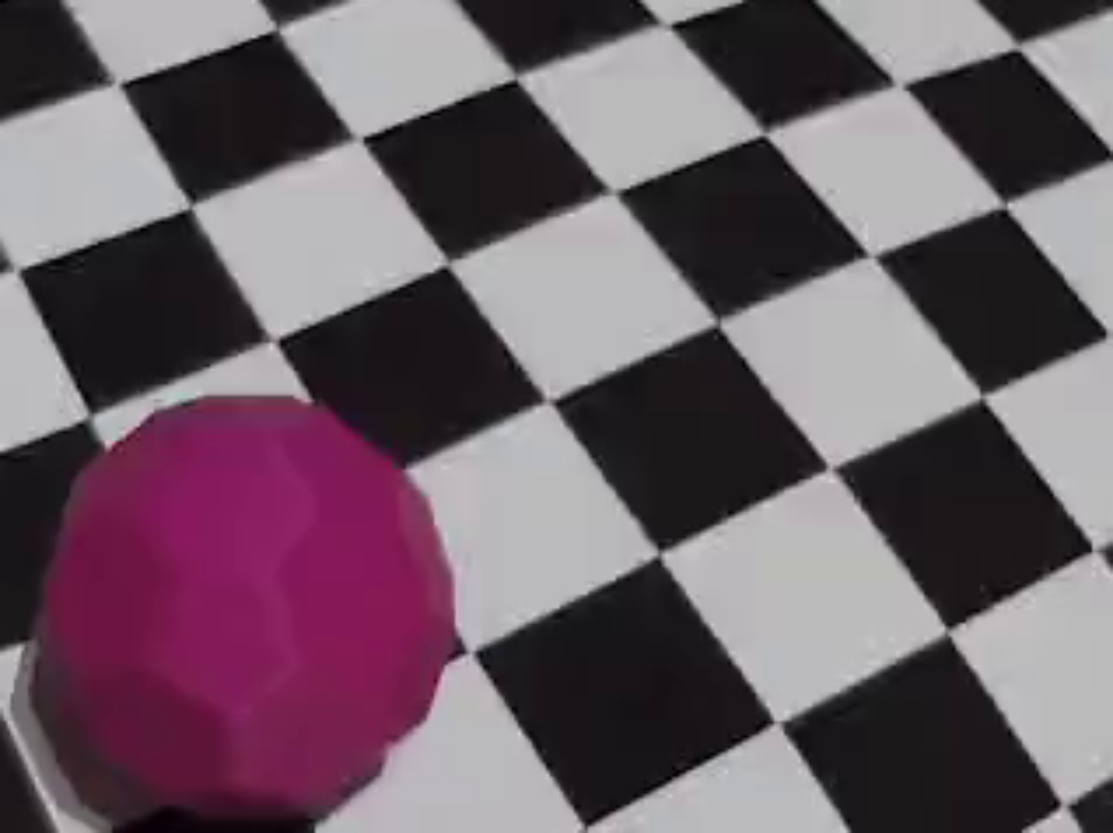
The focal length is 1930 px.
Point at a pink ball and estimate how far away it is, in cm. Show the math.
Pixel: (246, 600)
Opposite edges: (248, 397), (248, 813)
Span in pixels = 813 - 397 = 416 px
True span: about 3.3 cm
Depth = focal length * true span / span in pixels = 1930 * 3.3 / 416 = 15.3 cm
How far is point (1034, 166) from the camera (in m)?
0.20
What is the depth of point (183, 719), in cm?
14.4
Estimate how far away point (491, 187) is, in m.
0.20
